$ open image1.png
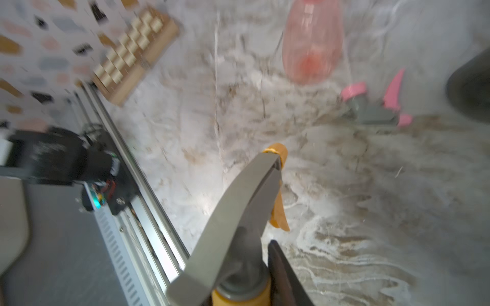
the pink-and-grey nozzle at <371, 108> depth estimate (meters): 0.240
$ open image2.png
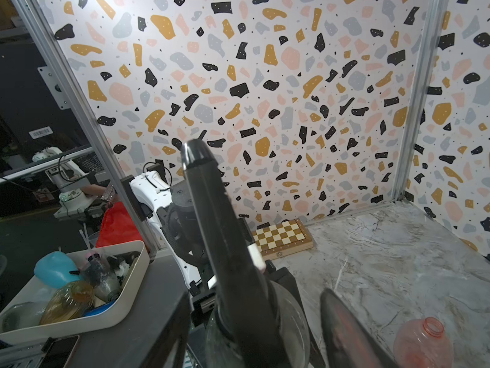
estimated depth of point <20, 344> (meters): 0.593
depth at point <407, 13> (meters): 0.566
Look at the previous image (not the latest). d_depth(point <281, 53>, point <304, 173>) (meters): 0.063
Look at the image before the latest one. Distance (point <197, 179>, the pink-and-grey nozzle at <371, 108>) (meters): 0.294
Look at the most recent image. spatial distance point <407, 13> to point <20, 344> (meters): 1.379
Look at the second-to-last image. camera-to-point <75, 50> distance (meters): 0.465
